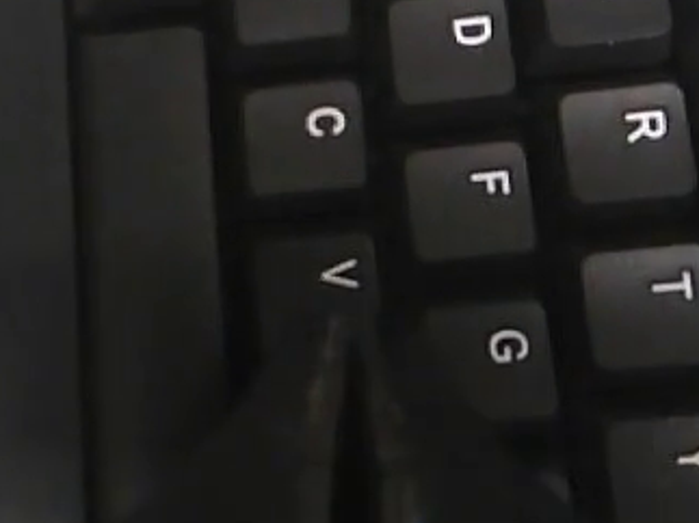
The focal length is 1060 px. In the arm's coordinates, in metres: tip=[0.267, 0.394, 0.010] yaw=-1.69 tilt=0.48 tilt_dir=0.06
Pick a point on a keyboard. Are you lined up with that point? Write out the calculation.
Keyboard: pixel (552, 20)
Spot straight below the gripper: (352, 447)
Error right in the picture ≈ 0.023 m
Error up in the picture ≈ 0.050 m
Picture right, in the arm's axes = (cos(yaw), sin(yaw)) = (cos(-1.69), sin(-1.69)) = (-0.119, -0.993)
Picture up, in the arm's axes = (-sin(yaw), cos(yaw)) = (0.993, -0.119)
Move = error right · picture right + error up · picture up = 0.023 · (-0.119, -0.993) + 0.050 · (0.993, -0.119) = (0.047, -0.029) m
New position = tip + move = (0.267, 0.394) + (0.047, -0.029) = (0.314, 0.365) m
Length of the move = √(0.047² + (-0.029)²) = 0.055 m
Lined up (within 0.02 m)? 0.055 ≥ 0.02, so no
